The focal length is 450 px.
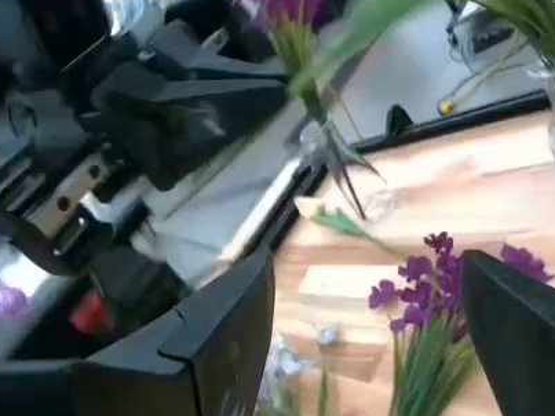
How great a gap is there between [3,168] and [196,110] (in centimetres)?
7.9

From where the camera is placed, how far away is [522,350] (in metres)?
0.07

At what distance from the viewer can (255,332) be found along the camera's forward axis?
0.09m

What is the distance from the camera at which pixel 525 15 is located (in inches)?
10.71

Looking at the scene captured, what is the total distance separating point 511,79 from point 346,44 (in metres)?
2.56

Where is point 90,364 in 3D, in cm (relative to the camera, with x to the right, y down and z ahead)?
(-1.6, 1.3, 4.0)

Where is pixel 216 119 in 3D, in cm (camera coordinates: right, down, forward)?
(-2.7, -4.1, 20.9)

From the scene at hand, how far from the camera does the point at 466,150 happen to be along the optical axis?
54.2 cm

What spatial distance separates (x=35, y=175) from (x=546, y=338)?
0.643 ft

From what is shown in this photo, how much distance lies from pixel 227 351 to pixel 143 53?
20.2 centimetres

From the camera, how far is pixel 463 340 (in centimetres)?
34.3

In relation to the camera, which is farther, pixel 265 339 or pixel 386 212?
pixel 386 212

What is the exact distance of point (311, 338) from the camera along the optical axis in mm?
501

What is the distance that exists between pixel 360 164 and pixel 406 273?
0.575 ft

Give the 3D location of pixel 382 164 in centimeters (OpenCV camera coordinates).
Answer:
(16.2, -6.7, 67.0)

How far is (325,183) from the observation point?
29.84 inches

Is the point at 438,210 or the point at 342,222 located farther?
the point at 342,222

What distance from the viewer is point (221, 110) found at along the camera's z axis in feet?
0.67

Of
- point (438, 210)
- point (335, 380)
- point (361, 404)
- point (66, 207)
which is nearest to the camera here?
point (66, 207)

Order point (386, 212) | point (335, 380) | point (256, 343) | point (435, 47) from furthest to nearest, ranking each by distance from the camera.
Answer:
point (435, 47) → point (386, 212) → point (335, 380) → point (256, 343)

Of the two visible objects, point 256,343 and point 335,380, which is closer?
point 256,343

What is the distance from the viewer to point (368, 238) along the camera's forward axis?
55.8cm

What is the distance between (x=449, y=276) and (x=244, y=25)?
0.25 meters
